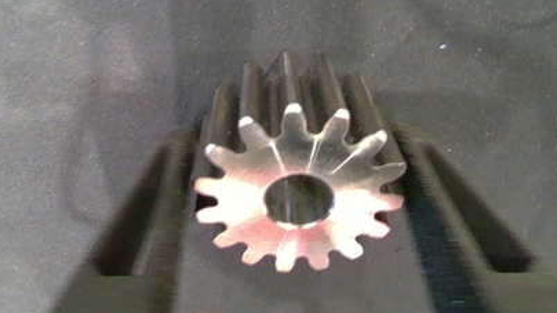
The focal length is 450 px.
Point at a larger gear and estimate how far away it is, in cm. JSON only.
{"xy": [294, 146], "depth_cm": 9.2}
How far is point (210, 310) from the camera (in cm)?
17.7
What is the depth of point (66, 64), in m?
0.118
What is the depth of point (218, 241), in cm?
10.9
